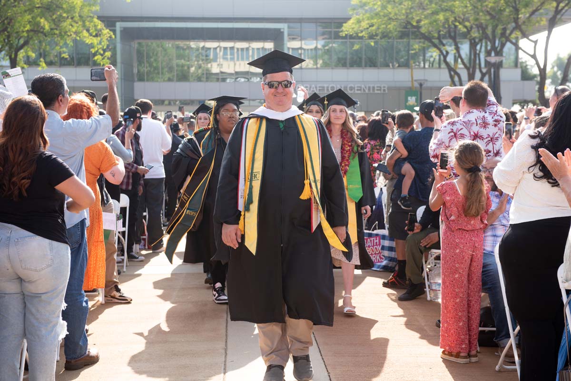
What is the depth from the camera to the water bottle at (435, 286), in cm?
695.7
